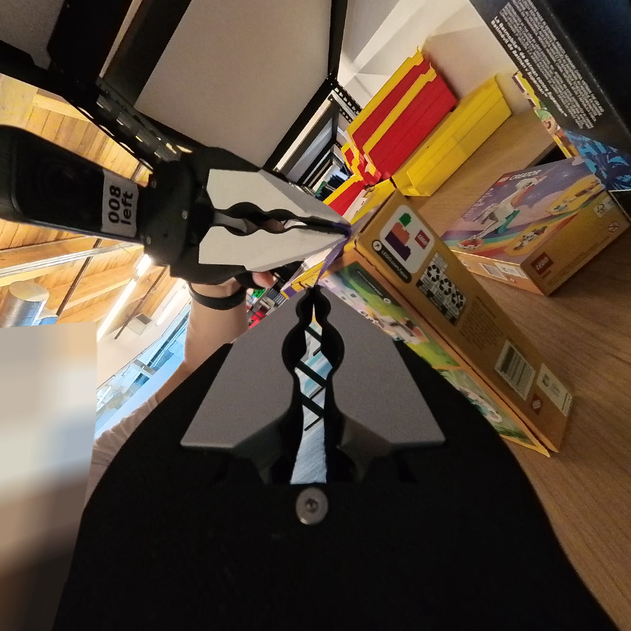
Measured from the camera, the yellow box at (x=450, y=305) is 15.4 centimetres away.
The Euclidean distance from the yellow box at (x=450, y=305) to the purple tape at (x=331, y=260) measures 7.1 centimetres.
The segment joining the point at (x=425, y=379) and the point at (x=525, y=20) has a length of 25.2 centimetres.
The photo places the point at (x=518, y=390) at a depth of 16.9 centimetres.
